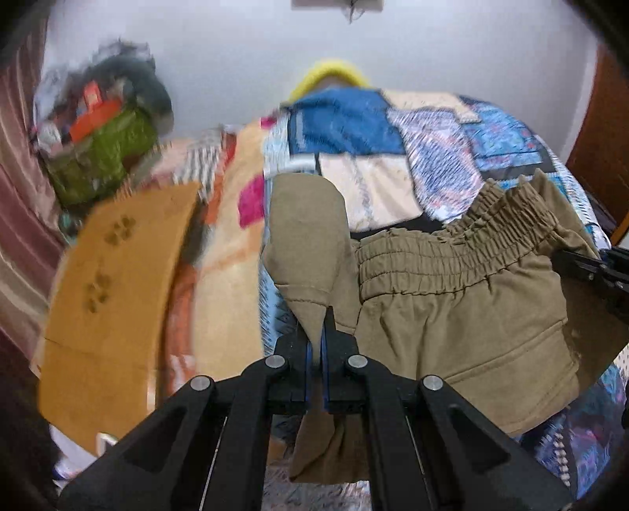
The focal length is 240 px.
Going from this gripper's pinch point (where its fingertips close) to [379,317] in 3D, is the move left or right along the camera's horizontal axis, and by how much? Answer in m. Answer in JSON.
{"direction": "right", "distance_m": 0.041}

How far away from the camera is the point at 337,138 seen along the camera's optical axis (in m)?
0.364

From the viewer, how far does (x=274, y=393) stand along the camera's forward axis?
66mm

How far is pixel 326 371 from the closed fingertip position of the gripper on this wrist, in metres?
0.053

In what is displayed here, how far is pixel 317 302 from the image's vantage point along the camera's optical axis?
0.348ft

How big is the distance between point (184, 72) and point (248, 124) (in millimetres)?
814

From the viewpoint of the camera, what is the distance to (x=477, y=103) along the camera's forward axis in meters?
0.398

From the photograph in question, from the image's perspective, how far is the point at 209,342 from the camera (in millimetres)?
208

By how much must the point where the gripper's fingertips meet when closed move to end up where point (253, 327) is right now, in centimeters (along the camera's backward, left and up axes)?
(-9.3, 6.1, -3.7)

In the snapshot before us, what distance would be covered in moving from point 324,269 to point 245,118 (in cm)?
127.6

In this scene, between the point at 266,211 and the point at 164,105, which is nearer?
the point at 266,211

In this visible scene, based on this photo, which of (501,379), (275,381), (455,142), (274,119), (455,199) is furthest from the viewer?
(274,119)

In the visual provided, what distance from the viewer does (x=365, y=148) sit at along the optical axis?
0.360 metres

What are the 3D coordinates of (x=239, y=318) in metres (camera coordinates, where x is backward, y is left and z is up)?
(-0.229, 0.077, -0.065)

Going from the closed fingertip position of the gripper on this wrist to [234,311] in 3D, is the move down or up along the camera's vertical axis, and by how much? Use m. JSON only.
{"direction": "down", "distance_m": 0.025}

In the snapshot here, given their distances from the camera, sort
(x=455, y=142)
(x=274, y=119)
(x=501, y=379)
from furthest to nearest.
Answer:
(x=274, y=119)
(x=455, y=142)
(x=501, y=379)

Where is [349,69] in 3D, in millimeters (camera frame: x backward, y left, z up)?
(-922, -165, 900)

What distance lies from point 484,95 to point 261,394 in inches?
66.73

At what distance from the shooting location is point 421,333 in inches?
5.57

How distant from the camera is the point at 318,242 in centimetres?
11.9

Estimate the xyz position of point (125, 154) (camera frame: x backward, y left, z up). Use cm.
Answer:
(-77.7, 86.7, 45.2)

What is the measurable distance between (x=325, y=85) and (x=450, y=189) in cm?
98.4

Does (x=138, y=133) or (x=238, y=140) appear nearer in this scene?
(x=238, y=140)

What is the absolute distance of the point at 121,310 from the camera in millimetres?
251

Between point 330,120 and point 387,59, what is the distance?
3.074ft

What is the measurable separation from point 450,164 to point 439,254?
294 mm

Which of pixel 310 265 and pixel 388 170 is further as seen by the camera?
pixel 388 170
